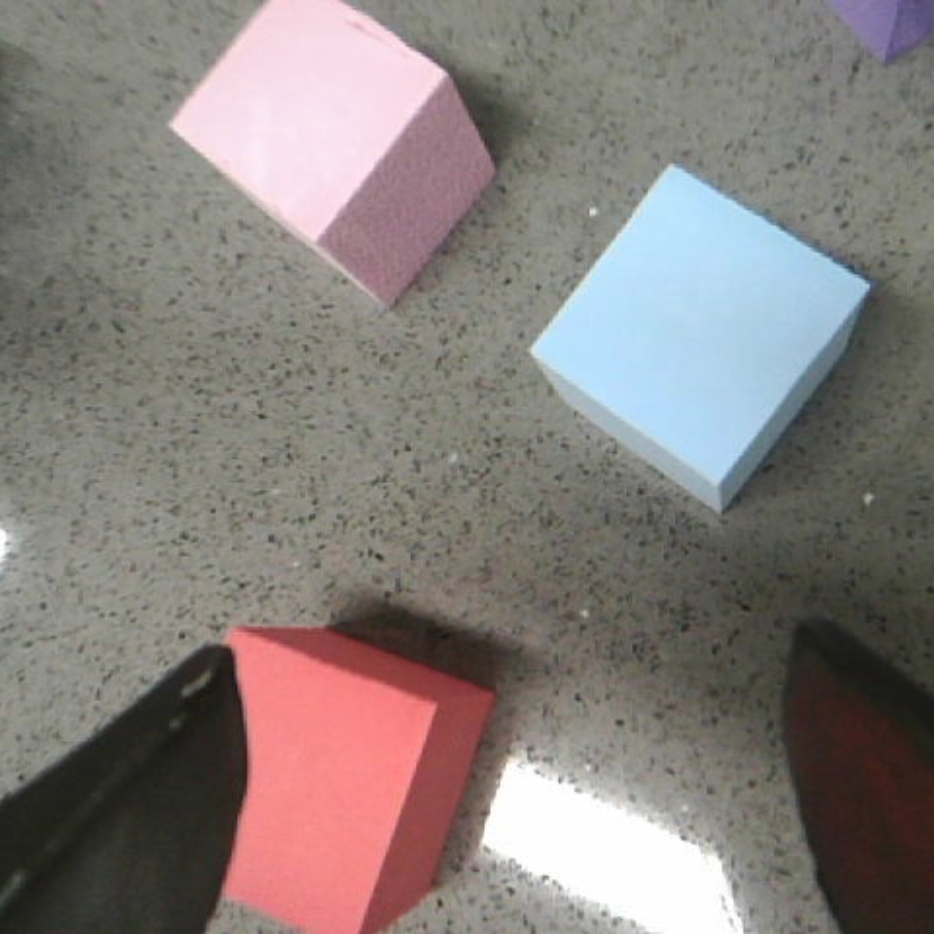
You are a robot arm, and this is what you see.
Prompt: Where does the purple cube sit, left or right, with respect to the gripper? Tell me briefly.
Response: Looks like right.

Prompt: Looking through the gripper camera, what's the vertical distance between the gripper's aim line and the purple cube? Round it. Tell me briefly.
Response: 0.08 metres up relative to the gripper axis.

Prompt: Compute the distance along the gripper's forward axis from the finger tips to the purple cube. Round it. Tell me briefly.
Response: Around 0.21 metres to go.

